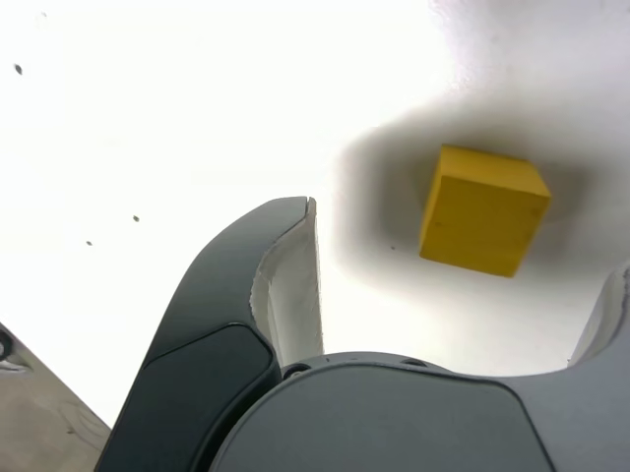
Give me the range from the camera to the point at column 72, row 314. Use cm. about 34.6 centimeters
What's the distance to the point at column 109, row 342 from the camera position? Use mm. about 354 millimeters
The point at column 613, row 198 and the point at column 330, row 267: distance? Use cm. about 14.6 centimeters
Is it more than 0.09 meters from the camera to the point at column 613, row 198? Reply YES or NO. YES
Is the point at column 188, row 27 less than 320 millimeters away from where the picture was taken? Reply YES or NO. YES
